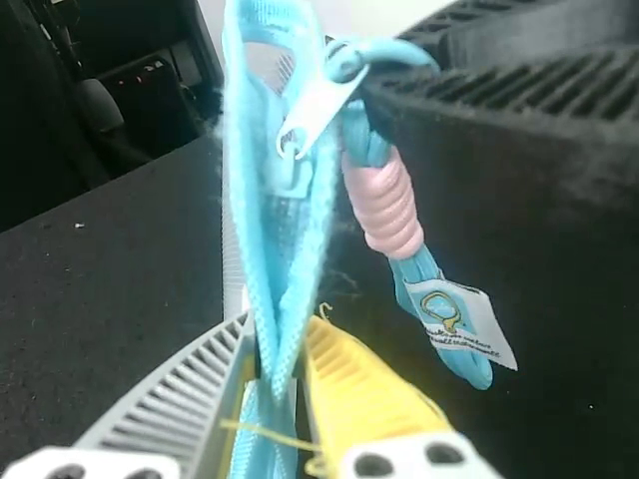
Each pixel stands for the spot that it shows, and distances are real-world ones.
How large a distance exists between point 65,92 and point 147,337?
0.50 metres

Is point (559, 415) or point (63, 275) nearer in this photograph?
point (559, 415)

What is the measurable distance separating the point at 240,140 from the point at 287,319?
47 millimetres

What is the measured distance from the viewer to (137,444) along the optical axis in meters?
0.08

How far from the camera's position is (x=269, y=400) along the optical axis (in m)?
0.12

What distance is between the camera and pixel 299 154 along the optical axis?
4.53 inches

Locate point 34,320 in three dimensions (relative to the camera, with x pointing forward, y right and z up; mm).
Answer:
(353, -212, -68)

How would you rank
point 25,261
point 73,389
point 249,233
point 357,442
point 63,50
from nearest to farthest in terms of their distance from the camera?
point 357,442, point 249,233, point 73,389, point 25,261, point 63,50

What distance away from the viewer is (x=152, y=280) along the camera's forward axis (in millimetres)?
353

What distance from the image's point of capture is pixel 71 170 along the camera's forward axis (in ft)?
2.30

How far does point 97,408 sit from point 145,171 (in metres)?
0.24

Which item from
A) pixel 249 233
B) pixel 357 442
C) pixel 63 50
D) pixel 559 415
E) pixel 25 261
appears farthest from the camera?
pixel 63 50

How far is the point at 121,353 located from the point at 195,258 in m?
0.09

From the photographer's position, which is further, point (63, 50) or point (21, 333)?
point (63, 50)

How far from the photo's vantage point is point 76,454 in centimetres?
7.4

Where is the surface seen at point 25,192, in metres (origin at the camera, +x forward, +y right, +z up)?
(0.665, -0.413, 0.060)

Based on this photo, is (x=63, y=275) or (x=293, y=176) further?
(x=63, y=275)

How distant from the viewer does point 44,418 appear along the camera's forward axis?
29.4cm

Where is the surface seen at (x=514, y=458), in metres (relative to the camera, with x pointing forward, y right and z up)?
(0.223, 0.101, -0.111)

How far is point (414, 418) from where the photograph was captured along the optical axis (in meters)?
0.09

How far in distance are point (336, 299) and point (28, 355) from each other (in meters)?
0.23

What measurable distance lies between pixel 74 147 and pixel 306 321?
0.70 m

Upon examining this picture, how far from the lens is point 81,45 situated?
68.4 cm
